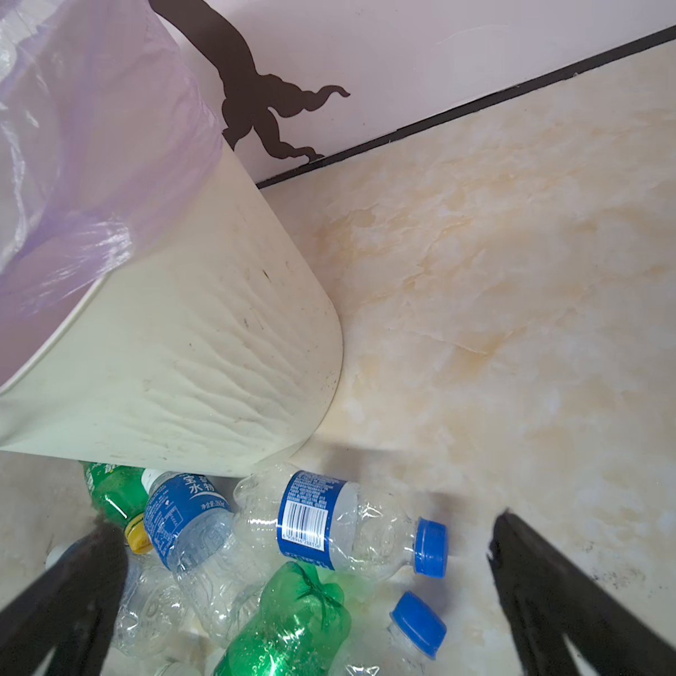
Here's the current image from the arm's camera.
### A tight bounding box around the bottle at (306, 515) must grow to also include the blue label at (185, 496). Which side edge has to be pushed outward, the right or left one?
left

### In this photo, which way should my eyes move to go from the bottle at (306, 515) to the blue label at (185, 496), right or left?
left

